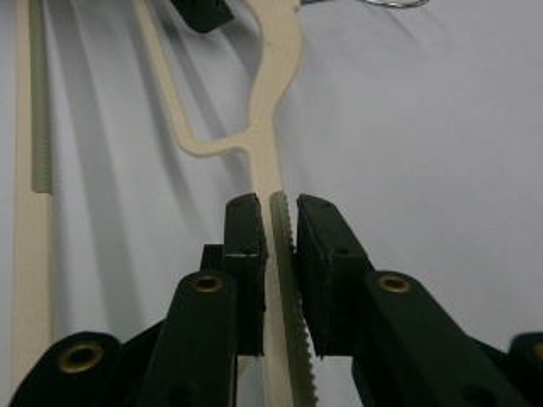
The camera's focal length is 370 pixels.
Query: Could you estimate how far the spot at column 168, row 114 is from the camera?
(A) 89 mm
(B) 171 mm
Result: (B)
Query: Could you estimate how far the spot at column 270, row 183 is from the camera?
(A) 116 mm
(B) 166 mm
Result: (A)
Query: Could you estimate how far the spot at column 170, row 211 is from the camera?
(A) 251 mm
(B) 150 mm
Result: (B)
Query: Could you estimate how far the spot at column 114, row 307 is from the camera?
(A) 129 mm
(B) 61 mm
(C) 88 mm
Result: (A)
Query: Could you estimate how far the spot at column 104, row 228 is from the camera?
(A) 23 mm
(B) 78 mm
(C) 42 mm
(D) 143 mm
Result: (D)
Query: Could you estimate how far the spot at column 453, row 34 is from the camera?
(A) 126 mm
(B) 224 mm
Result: (B)
